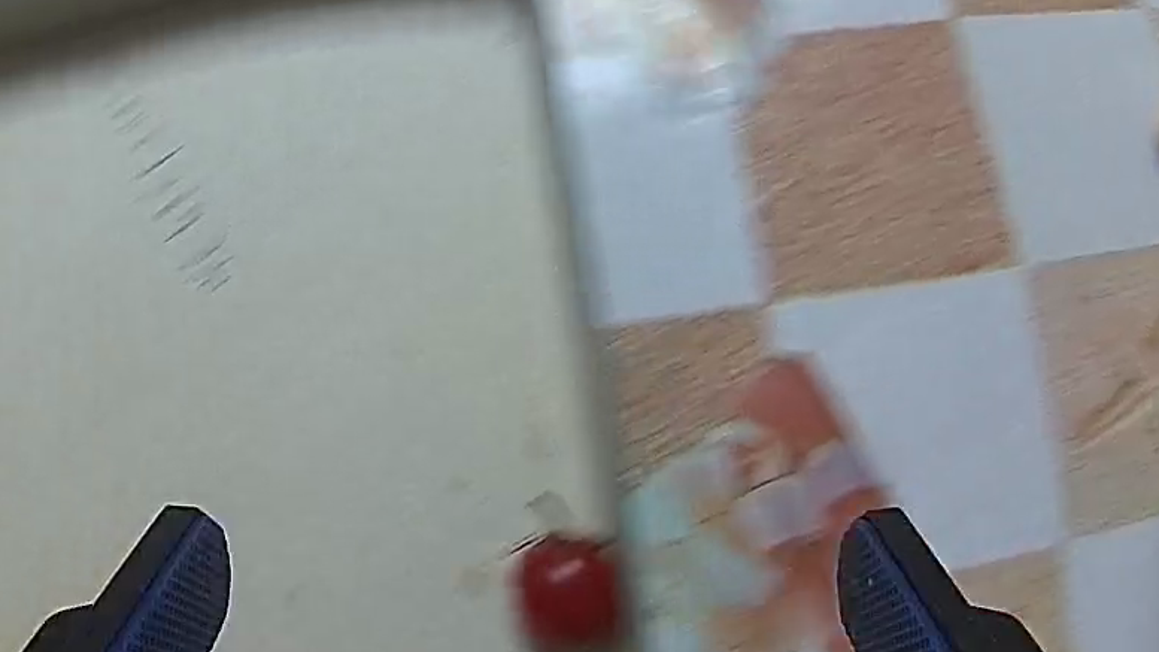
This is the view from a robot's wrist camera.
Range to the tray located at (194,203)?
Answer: 213 millimeters
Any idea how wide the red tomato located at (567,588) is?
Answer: 20 millimeters
